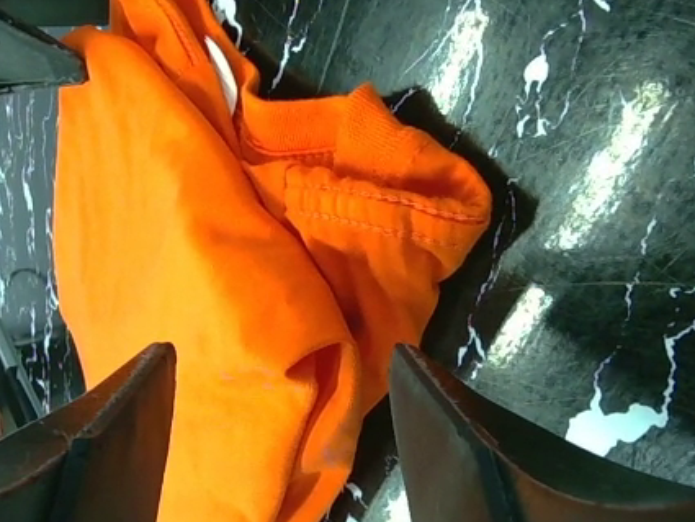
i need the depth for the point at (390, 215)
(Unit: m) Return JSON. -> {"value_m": 0.161}
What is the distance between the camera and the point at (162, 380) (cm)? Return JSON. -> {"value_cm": 13.0}
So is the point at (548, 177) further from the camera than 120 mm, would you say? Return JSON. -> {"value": true}
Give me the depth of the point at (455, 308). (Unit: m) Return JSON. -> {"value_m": 0.179}
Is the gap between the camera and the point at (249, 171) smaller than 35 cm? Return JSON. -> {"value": true}
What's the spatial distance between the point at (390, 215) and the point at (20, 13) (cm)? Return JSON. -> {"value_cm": 23.6}
